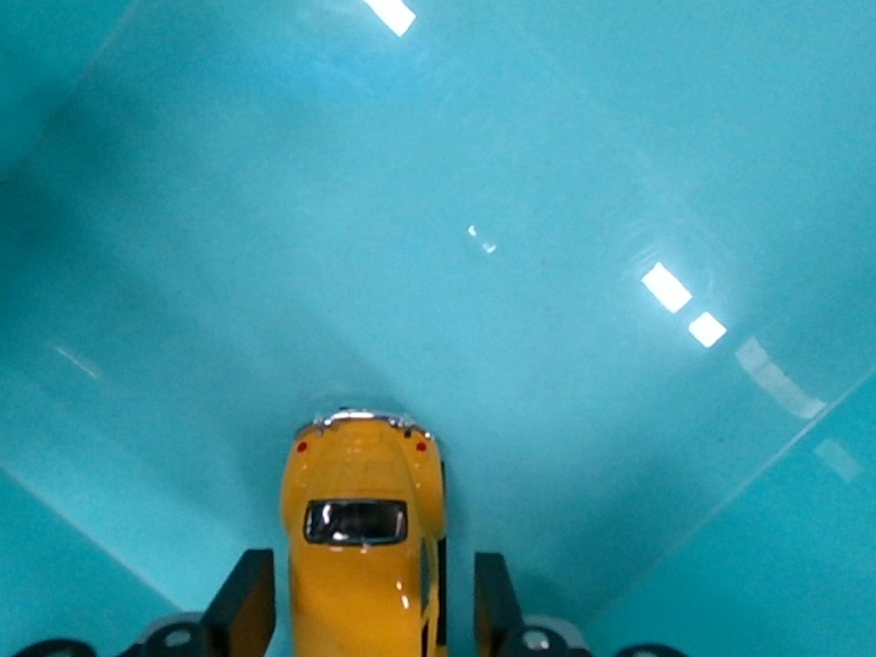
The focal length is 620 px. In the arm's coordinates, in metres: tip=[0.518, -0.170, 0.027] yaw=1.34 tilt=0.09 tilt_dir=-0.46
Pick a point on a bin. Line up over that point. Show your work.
Bin: pixel (95, 167)
Going straight down, the gripper lands at: (377, 585)
Error right in the image ≈ -0.076 m
Error up in the image ≈ 0.110 m
Image right, in the arm's axes = (cos(yaw), sin(yaw)) = (cos(1.34), sin(1.34)) = (0.229, 0.973)
Image up, in the arm's axes = (-sin(yaw), cos(yaw)) = (-0.973, 0.229)
Move = error right * image right + error up * image up = -0.076 * (0.229, 0.973) + 0.110 * (-0.973, 0.229) = (-0.124, -0.049) m
New position = tip + move = (0.518, -0.170) + (-0.124, -0.049) = (0.394, -0.219) m
Distance to move = sqrt((-0.124)^2 + (-0.049)^2) = 0.133 m
Lined up before the move (within 0.02 m)? 0.133 >= 0.02, so no
